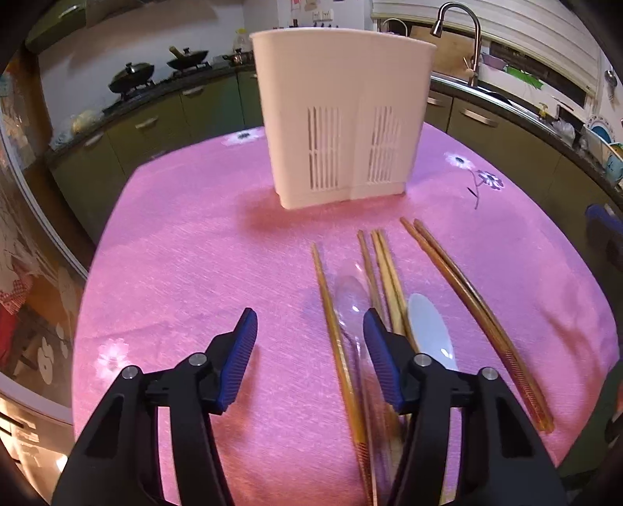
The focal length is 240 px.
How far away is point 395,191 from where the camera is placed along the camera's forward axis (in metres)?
0.229

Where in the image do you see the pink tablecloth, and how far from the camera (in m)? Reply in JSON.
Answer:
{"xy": [195, 265], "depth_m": 0.184}

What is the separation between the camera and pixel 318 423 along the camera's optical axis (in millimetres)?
108

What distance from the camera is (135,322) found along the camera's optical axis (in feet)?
0.484

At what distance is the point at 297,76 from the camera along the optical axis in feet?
0.417

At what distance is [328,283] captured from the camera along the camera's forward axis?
169 mm

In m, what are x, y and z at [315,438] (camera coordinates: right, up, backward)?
(0.004, -0.099, -0.103)

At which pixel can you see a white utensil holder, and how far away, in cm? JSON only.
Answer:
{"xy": [343, 117], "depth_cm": 15.8}

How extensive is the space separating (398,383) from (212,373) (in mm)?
65

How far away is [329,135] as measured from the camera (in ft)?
0.554

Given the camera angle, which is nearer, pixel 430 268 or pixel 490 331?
pixel 490 331

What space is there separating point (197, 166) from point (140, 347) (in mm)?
261

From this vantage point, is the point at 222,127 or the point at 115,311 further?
the point at 222,127

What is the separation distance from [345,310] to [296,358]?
0.148 feet

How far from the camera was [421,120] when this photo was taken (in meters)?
0.167

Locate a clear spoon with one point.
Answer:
[351,300]

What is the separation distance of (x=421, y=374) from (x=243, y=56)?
195.4 centimetres

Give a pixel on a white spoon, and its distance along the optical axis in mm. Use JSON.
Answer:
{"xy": [430, 331], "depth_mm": 126}

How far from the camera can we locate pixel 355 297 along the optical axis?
0.528 ft

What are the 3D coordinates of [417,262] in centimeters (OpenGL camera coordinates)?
(8.6, -0.5, -17.8)
